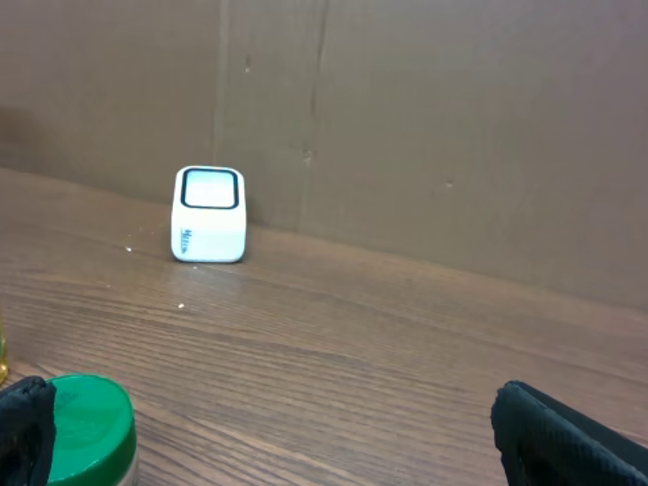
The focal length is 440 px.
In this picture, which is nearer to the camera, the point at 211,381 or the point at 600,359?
the point at 211,381

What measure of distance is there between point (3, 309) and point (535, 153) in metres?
0.600

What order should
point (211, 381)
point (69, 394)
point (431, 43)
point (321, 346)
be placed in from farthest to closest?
point (431, 43)
point (321, 346)
point (211, 381)
point (69, 394)

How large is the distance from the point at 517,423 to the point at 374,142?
0.518 meters

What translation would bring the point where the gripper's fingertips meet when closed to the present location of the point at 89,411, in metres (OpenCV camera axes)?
(-0.109, 0.050, 0.115)

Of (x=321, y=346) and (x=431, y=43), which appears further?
(x=431, y=43)

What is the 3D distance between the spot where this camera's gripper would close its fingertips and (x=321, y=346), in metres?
0.330

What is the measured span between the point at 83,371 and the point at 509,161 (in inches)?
20.16

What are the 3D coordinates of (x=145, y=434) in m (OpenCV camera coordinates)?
(-0.126, 0.135, 0.298)

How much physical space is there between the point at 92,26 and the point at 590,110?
2.209ft

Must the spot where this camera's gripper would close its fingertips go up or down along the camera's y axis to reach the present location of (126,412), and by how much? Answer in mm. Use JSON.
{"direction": "down", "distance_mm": 52}

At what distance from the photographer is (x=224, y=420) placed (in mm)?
321

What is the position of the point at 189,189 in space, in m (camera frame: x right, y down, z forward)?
(-0.170, -0.067, 0.538)

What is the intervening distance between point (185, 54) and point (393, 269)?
16.35 inches

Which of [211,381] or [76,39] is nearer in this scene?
[211,381]

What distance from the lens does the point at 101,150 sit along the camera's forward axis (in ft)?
2.278

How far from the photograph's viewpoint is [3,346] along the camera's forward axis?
314mm

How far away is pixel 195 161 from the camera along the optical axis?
2.153 feet

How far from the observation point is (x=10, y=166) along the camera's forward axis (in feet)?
2.494

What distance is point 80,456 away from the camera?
187mm

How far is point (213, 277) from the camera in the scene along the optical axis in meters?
0.502

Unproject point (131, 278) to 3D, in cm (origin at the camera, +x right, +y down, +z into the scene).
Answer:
(-21.7, 4.0, 47.5)

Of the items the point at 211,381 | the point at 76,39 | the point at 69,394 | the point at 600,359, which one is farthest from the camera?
the point at 76,39

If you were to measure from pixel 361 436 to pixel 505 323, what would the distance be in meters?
0.258

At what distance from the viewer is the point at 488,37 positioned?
0.508m

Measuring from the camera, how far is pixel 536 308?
1.807 ft

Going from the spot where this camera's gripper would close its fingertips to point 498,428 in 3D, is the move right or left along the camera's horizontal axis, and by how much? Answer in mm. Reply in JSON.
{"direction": "right", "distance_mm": 46}
